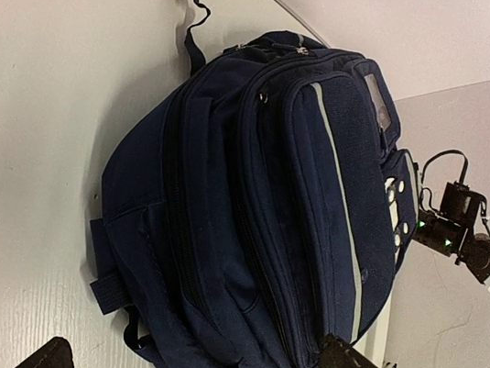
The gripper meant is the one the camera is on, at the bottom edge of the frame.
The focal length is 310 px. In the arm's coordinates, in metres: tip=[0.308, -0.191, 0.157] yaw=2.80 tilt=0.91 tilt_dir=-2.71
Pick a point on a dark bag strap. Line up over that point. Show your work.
Dark bag strap: at (196, 56)
Spot straight below the gripper: (60, 290)
Offset right in the image ≈ 0.120 m
Offset up in the image ≈ 0.226 m
Image right, in the arm's axes = (cos(yaw), sin(yaw)) = (cos(2.80), sin(2.80)) = (-0.942, 0.335)
Image up, in the arm's axes = (-sin(yaw), cos(yaw)) = (-0.335, -0.942)
Move = offset right * image right + offset up * image up = 0.120 * (-0.942, 0.335) + 0.226 * (-0.335, -0.942) = (-0.189, -0.173) m
New position = tip + move = (0.308, -0.191) + (-0.189, -0.173) = (0.119, -0.364) m
Distance to move = sqrt((-0.189)^2 + (-0.173)^2) = 0.256 m
Lined up already (within 0.02 m)? 0.256 >= 0.02, so no
